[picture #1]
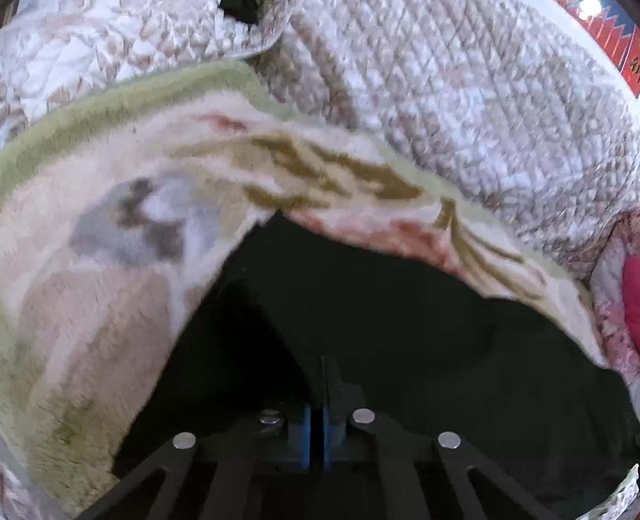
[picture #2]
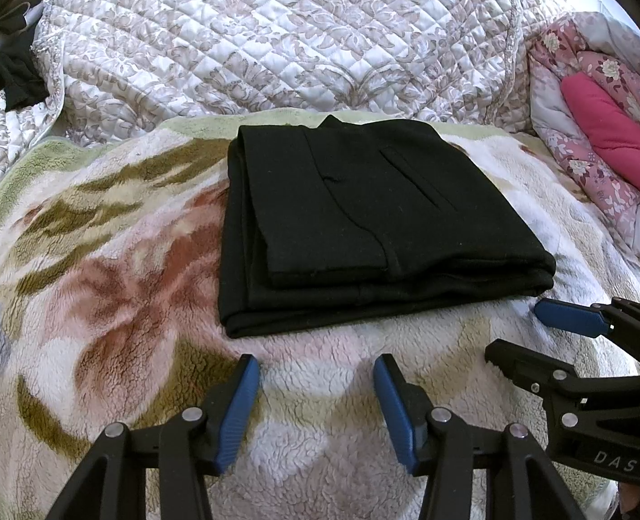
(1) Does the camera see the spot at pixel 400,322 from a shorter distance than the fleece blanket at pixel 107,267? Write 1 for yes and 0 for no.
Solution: 1
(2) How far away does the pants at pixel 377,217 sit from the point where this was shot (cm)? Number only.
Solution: 14.7
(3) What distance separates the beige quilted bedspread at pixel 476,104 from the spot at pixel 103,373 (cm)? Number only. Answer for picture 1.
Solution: 55.0
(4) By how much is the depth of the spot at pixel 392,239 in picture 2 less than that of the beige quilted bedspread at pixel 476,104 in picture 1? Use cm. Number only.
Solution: 23.4
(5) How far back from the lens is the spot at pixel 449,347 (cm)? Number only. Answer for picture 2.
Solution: 12.3
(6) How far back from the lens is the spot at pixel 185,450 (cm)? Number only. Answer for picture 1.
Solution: 5.6
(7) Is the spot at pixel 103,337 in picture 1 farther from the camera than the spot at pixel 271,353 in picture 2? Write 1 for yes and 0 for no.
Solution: 0
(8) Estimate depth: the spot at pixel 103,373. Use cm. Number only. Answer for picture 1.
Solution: 7.6
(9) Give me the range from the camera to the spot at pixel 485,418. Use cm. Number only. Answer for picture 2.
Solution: 9.6
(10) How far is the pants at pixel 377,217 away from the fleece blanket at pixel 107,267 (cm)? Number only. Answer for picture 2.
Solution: 18.8
